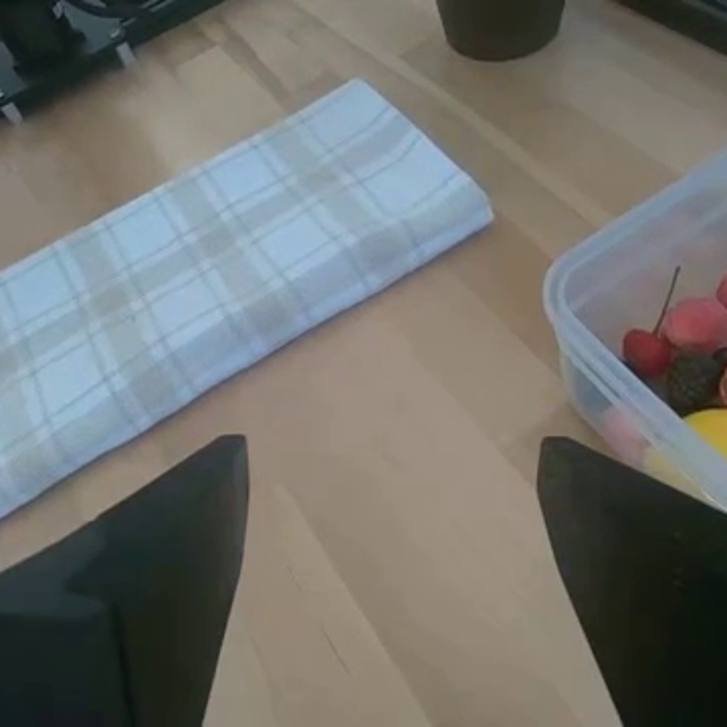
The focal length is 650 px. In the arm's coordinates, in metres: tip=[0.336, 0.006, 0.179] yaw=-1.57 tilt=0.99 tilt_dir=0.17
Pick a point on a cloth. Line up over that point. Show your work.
Cloth: pixel (33, 372)
Going straight down, the gripper lands at: (486, 673)
Gap right in the image: about -0.235 m
Gap up in the image: about 0.160 m
Image right, in the arm's axes = (cos(yaw), sin(yaw)) = (cos(-1.57), sin(-1.57)) = (0.001, -1.000)
Image up, in the arm's axes = (-sin(yaw), cos(yaw)) = (1.000, 0.001)
Move = gap right * image right + gap up * image up = -0.235 * (0.001, -1.000) + 0.160 * (1.000, 0.001) = (0.160, 0.235) m
Target = tip + move = (0.336, 0.006) + (0.160, 0.235) = (0.496, 0.241) m
Distance to move = sqrt(0.160^2 + 0.235^2) = 0.284 m
Already lined up (within 0.02 m)? 0.284 >= 0.02, so no
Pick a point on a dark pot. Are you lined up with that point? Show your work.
Dark pot: pixel (517, 33)
Going straight down, the gripper lands at: (486, 673)
Gap right in the image: about 0.070 m
Gap up in the image: about 0.399 m
Image right, in the arm's axes = (cos(yaw), sin(yaw)) = (cos(-1.57), sin(-1.57)) = (0.001, -1.000)
Image up, in the arm's axes = (-sin(yaw), cos(yaw)) = (1.000, 0.001)
Move = gap right * image right + gap up * image up = 0.070 * (0.001, -1.000) + 0.399 * (1.000, 0.001) = (0.399, -0.070) m
Target = tip + move = (0.336, 0.006) + (0.399, -0.070) = (0.735, -0.064) m
Distance to move = sqrt(0.399^2 + (-0.070)^2) = 0.405 m
Lined up (within 0.02 m)? 0.405 >= 0.02, so no
